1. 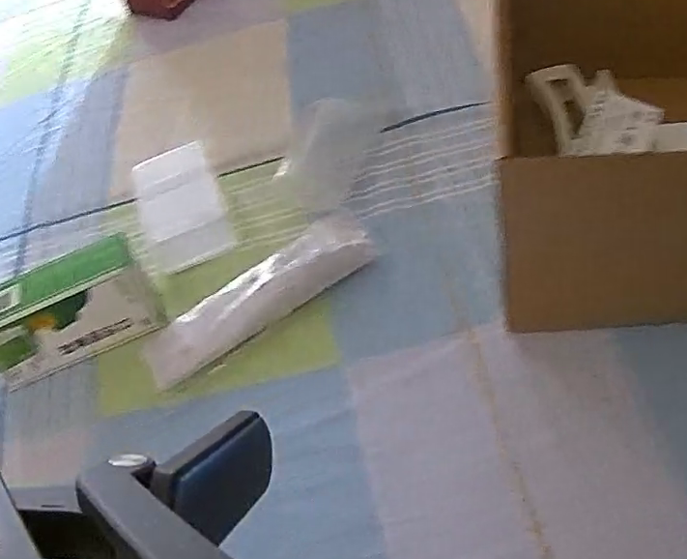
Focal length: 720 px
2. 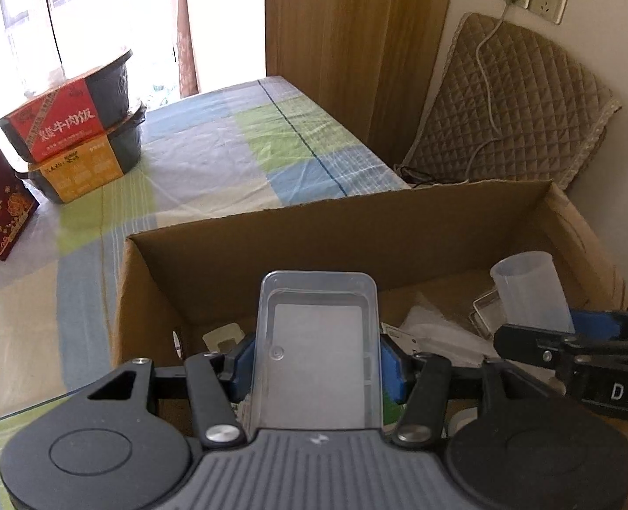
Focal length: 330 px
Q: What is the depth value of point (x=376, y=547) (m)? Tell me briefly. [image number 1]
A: 0.321 m, roughly.
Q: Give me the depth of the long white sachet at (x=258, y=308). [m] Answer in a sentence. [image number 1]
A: The camera is 0.402 m from the long white sachet at (x=258, y=308).
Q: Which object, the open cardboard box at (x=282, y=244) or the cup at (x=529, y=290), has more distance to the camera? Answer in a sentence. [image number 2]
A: I think the open cardboard box.
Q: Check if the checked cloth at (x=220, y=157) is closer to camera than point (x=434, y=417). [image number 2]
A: No
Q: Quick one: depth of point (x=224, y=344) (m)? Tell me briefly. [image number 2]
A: Depth: 0.240 m.
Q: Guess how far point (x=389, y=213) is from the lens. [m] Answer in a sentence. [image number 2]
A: Point (x=389, y=213) sits about 0.212 m away.
